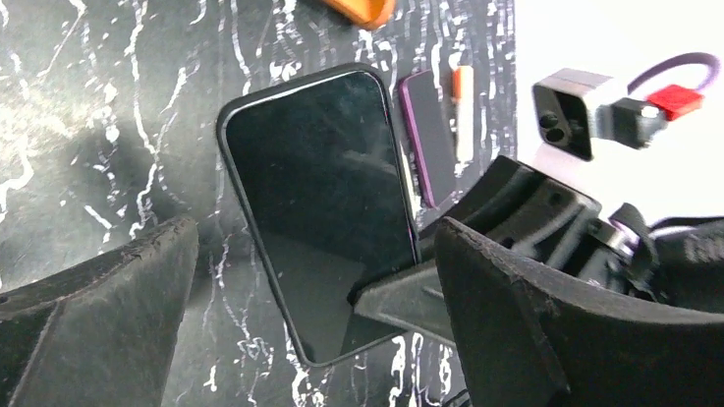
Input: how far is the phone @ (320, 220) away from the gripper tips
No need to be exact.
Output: about 4 cm
